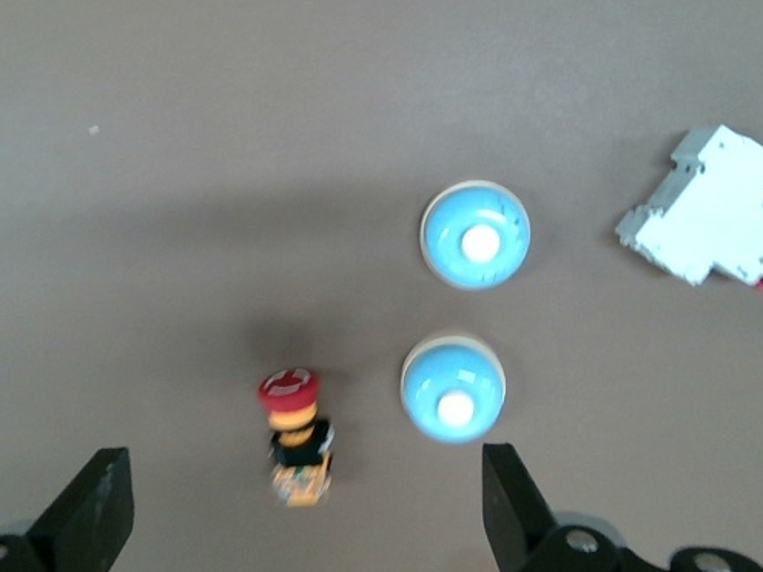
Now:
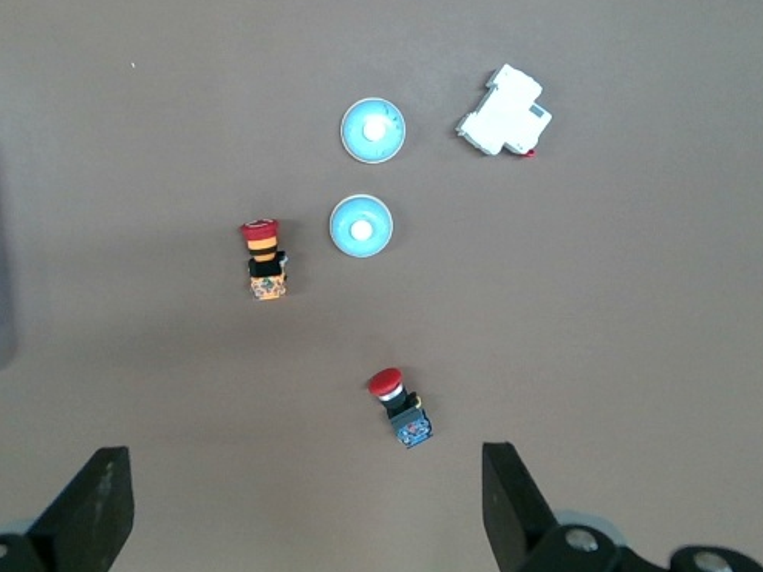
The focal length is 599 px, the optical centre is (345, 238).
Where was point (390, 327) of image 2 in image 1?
hidden
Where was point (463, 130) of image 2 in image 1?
[636, 240]
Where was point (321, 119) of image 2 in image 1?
[388, 213]
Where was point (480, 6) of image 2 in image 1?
[664, 23]
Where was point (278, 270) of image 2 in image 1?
[318, 458]
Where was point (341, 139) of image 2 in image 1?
[421, 248]
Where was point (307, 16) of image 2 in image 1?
[366, 46]
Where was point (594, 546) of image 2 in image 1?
on the gripper
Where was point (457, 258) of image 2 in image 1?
[611, 439]
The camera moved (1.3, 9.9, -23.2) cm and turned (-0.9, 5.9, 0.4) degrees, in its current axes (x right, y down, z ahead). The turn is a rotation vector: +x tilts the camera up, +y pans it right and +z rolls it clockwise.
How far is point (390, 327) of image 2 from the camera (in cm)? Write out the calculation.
In image 1: hidden, so can't triangulate
Depth ~ 63.2 cm
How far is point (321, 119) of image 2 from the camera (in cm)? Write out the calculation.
In image 1: (388, 213)
Lens distortion: small
Corrected for the turn = (388, 213) rotated by (0.9, -5.9, -0.4) degrees = (326, 204)
Disparity in y = 204 - 119 = 85 px
Pixels from centre = 204 - 238 = -34 px
Depth = (focal length * move down - pixels from centre * move ahead) / disparity = (599 * 9.9 - (-34) * (-23.2)) / 85 = (5930.1 - 788.8) / 85 = 5141.3 / 85 = 60.5 cm
